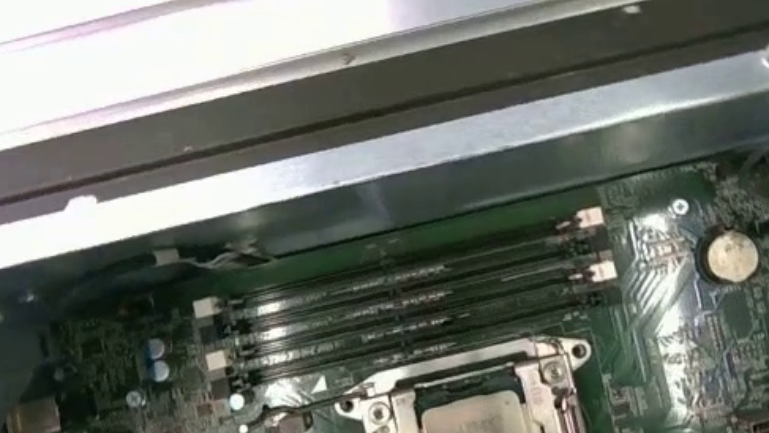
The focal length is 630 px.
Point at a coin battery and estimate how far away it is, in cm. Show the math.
Location: (728, 258)
Opposite edges: (695, 256), (758, 256)
Size in the image = 758 - 695 = 63 px
Real size: about 2.3 cm
Depth = focal length * real size / size in the image = 630 * 2.3 / 63 = 23.0 cm
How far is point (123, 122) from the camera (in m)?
0.10
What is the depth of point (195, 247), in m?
0.22
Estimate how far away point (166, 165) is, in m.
0.10
